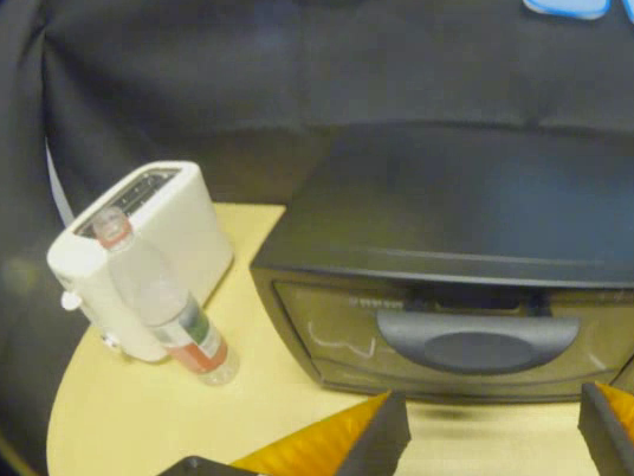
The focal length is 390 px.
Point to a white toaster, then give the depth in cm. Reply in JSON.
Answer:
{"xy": [183, 220], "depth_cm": 42.6}

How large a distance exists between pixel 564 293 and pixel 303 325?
0.546 feet

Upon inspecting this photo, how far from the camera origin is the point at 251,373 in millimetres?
371

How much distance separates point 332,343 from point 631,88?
1.769 feet

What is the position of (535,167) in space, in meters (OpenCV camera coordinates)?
(0.169, -0.066, 0.258)

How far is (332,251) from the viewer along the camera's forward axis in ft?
0.72

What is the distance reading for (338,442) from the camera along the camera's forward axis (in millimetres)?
111

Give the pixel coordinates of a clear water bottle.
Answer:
(172,308)

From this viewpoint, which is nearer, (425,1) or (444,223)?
(444,223)

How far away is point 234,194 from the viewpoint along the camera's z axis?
744mm

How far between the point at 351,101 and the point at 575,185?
0.39 metres

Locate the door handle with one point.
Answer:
[478,342]

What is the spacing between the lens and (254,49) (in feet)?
1.71

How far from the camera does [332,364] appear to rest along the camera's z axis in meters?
0.28

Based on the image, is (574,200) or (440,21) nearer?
(574,200)

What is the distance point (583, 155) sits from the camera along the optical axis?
0.877ft

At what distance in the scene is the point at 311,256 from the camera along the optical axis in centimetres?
21.9

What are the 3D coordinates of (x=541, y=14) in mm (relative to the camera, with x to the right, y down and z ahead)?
(253, -340, 349)

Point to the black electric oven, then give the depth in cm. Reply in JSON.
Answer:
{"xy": [482, 270], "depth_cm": 18.1}

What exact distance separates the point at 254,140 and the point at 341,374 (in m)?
0.48

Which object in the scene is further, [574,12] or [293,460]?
[574,12]
